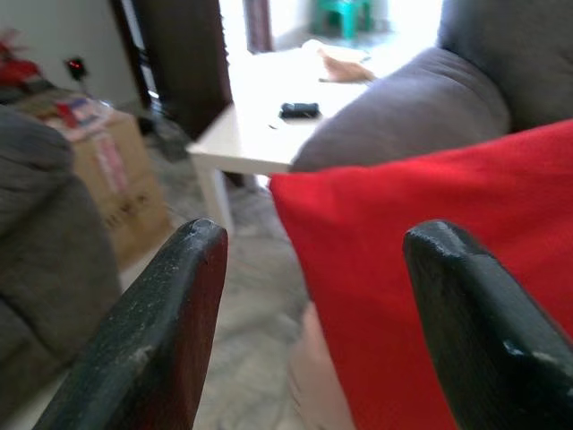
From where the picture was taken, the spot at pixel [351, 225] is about 30.5 cm away.
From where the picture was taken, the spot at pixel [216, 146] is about 91.3 cm away.
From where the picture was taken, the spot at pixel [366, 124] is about 52.6 cm away.
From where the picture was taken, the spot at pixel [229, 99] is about 111.2 cm away.
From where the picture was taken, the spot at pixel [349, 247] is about 30.8 cm away.
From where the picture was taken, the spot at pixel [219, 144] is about 91.9 cm away.
